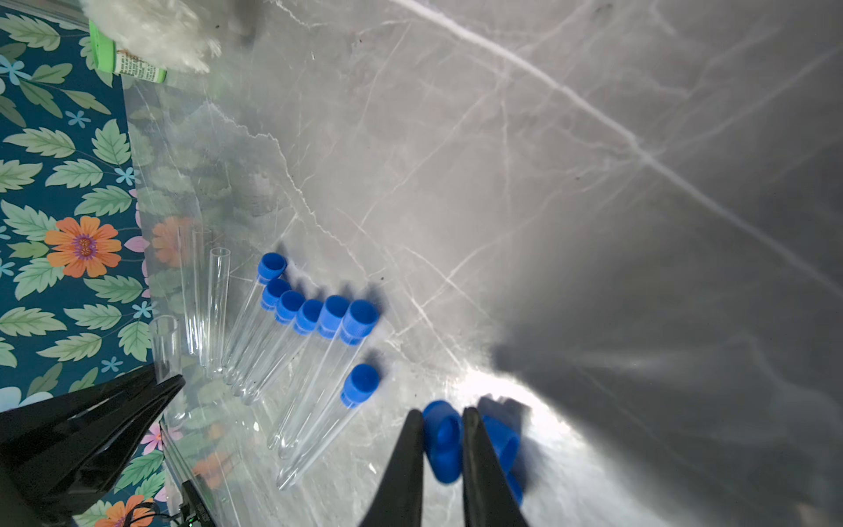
**need to line up on the blue stopper at (x=443, y=421), how much each way
Measure in cm.**
Right: 0.2 centimetres / up: 0.7 centimetres.

**What is the depth gap between the gripper fingertips and the test tube at (x=221, y=255), along the approach direction only, in cm?**
About 19.5 centimetres.

**How much lateral travel brings the tool tip in line with the test tube at (x=221, y=255), in cm?**
Left: 21.3 centimetres.

